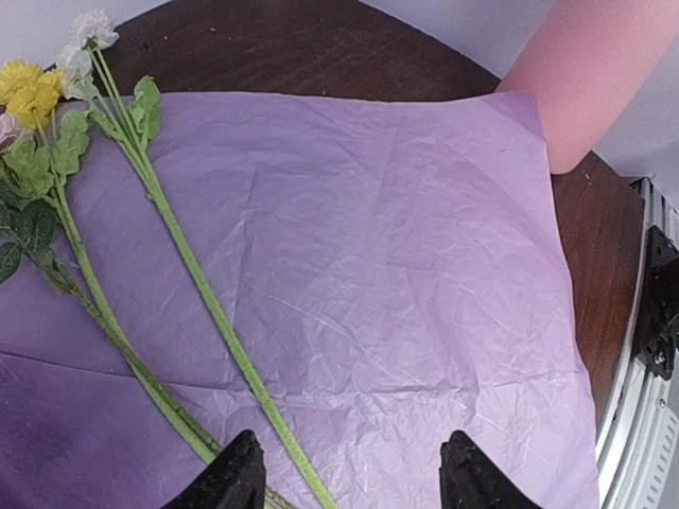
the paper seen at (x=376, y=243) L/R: right
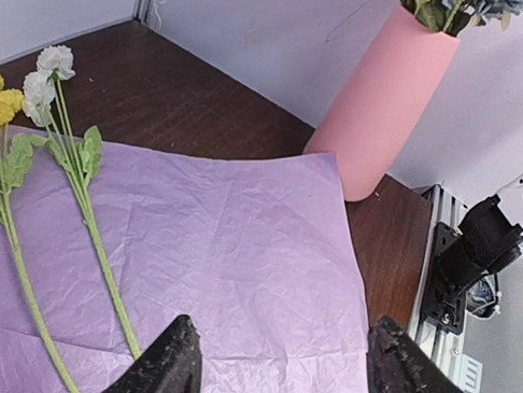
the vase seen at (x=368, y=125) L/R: right
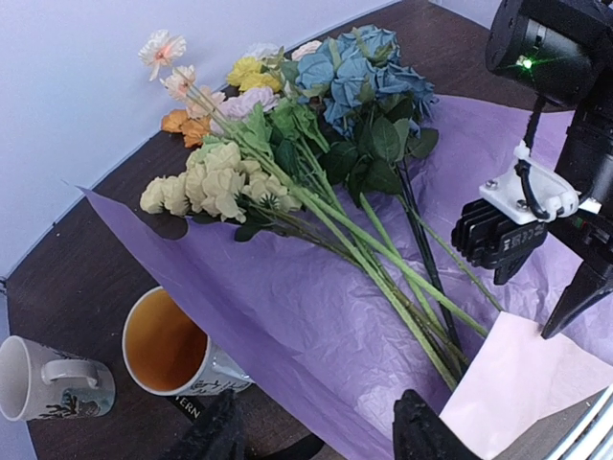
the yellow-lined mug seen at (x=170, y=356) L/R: left
